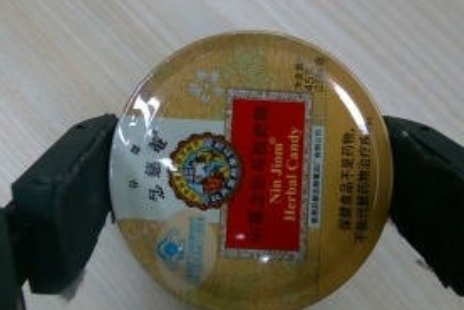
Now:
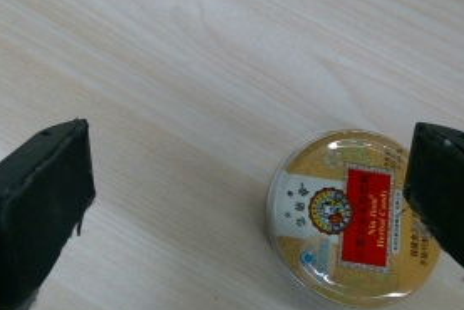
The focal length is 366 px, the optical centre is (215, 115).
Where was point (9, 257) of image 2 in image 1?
on the gripper
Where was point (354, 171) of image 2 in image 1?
moved
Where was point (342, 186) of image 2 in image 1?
moved
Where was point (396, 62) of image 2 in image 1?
out of view
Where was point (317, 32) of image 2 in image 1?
out of view
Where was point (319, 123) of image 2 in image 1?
out of view
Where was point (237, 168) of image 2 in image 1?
out of view
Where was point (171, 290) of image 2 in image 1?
out of view
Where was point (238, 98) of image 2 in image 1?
out of view
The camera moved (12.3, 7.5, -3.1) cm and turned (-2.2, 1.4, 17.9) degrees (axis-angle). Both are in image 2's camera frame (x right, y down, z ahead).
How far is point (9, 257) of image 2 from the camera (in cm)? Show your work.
Match in image 1: it moves with the camera, so can't triangulate
Estimated depth ~ 6.2 cm
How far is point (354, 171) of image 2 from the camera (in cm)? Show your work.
Match in image 1: it moved, so can't triangulate
Estimated depth ~ 15.0 cm
